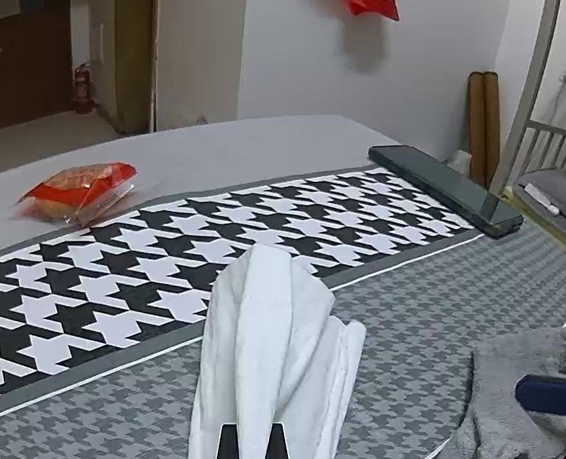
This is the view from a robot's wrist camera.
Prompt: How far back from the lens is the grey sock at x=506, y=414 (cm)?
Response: approximately 14.7 centimeters

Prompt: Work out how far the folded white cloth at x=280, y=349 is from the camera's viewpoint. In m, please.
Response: approximately 0.128 meters

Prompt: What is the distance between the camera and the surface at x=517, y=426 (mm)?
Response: approximately 141 millimeters

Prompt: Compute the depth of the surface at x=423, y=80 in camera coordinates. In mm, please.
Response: approximately 1710 millimeters

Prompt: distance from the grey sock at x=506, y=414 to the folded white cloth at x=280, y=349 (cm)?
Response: approximately 11.4 centimeters

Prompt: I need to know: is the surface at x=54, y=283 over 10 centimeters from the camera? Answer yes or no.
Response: yes

